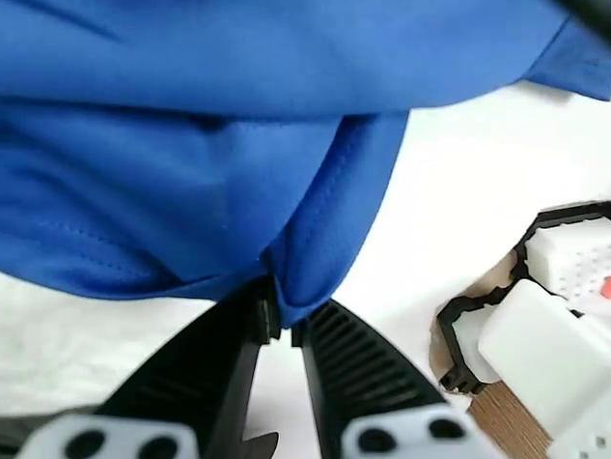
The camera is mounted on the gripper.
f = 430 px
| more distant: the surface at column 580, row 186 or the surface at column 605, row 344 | The surface at column 580, row 186 |
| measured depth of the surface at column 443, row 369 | 261 mm |
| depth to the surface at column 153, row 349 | 169 mm |
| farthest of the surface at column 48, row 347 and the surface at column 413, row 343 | The surface at column 413, row 343 |
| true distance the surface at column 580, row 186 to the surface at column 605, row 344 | 73 mm |
